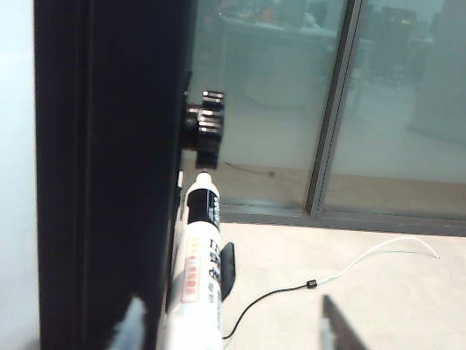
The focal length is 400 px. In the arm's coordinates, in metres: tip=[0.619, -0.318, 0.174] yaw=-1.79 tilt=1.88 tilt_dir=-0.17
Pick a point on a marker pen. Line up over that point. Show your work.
Marker pen: at (198, 279)
Spot straight below the gripper: (225, 342)
Error right in the picture ≈ -0.011 m
Error up in the picture ≈ 0.019 m
Picture right, in the arm's axes = (cos(yaw), sin(yaw)) = (cos(-1.79), sin(-1.79)) = (-0.217, -0.976)
Picture up, in the arm's axes = (-sin(yaw), cos(yaw)) = (0.976, -0.217)
Move = error right × picture right + error up × picture up = -0.011 × (-0.217, -0.976) + 0.019 × (0.976, -0.217) = (0.021, 0.007) m
Goal = tip + move = (0.619, -0.318) + (0.021, 0.007) = (0.640, -0.311) m
Distance to move = √(0.021² + 0.007²) = 0.022 m
Already lined up (within 0.02 m)? 0.022 ≥ 0.02, so no
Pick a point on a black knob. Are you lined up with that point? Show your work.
Black knob: at (203, 123)
Spot straight below the gripper: (225, 342)
Error right in the picture ≈ -0.014 m
Error up in the picture ≈ 0.018 m
Picture right, in the arm's axes = (cos(yaw), sin(yaw)) = (cos(-1.79), sin(-1.79)) = (-0.217, -0.976)
Picture up, in the arm's axes = (-sin(yaw), cos(yaw)) = (0.976, -0.217)
Move = error right × picture right + error up × picture up = -0.014 × (-0.217, -0.976) + 0.018 × (0.976, -0.217) = (0.021, 0.010) m
Goal = tip + move = (0.619, -0.318) + (0.021, 0.010) = (0.640, -0.308) m
Distance to move = √(0.021² + 0.010²) = 0.023 m
Lined up (within 0.02 m)? 0.023 ≥ 0.02, so no
